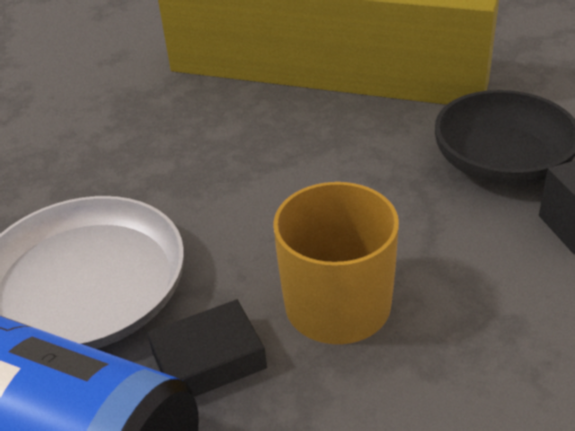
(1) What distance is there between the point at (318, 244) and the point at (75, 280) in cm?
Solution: 14.3 centimetres
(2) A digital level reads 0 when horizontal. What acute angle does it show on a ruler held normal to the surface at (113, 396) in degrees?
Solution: 83°
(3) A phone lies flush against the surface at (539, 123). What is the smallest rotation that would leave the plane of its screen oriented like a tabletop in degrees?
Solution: 44°
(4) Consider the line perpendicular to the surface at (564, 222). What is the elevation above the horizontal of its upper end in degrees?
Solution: 0°
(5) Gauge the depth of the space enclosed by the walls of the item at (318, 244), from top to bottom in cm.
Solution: 5.6 centimetres
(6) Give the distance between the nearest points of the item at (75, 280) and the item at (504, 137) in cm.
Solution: 17.6 centimetres
